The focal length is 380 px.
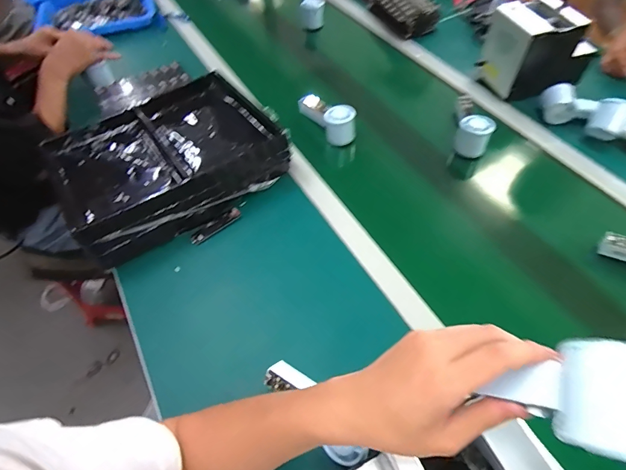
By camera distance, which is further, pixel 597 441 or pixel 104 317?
pixel 104 317

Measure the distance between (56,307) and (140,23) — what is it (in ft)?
3.30

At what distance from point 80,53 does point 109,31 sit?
301mm

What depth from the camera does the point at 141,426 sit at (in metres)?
0.37

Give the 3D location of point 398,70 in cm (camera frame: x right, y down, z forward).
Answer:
(29.3, -56.5, 130.8)

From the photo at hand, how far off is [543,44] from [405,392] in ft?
2.48

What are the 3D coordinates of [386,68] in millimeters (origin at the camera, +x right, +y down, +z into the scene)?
(251, -570, 1301)

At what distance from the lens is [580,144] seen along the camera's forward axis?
30.12 inches

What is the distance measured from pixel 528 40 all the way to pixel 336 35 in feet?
1.94

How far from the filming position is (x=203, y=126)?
2.396 ft

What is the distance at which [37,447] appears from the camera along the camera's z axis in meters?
0.27

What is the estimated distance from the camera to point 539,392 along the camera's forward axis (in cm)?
24.9

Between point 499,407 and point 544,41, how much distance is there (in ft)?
2.41

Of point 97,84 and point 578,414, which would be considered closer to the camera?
point 578,414

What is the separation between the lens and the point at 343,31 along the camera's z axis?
3.742 ft

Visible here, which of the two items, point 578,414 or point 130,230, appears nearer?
point 578,414

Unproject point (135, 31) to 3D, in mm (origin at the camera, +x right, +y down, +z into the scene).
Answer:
(-509, -585, 1090)

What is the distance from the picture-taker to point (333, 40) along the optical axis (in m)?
1.15

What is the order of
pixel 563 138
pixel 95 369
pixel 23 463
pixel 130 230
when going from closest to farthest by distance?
pixel 23 463 < pixel 130 230 < pixel 563 138 < pixel 95 369

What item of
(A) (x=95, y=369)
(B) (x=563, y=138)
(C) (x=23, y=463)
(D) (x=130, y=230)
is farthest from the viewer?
(A) (x=95, y=369)

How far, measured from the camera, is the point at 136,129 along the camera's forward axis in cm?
75.2

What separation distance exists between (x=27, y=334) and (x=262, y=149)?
1.24 meters

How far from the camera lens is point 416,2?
1.00 metres
